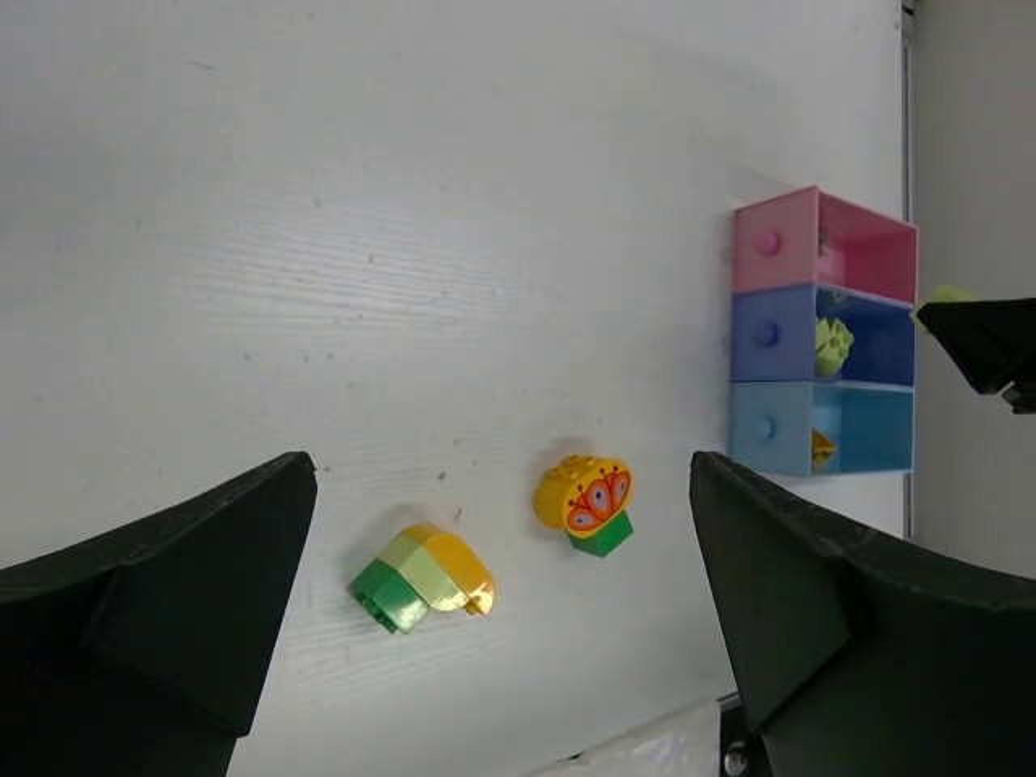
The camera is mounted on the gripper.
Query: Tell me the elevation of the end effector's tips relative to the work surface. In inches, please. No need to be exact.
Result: 9 inches
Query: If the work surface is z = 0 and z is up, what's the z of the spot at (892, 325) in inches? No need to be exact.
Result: 2 inches
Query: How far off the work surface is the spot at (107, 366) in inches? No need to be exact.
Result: 0 inches
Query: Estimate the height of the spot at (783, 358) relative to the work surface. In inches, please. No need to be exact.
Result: 2 inches
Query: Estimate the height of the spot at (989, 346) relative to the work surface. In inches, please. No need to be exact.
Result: 7 inches
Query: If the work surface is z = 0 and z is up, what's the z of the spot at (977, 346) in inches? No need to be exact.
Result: 7 inches
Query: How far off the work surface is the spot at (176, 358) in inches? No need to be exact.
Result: 0 inches
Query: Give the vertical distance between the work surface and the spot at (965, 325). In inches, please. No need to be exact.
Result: 6 inches
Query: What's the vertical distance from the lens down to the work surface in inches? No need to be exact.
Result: 14 inches
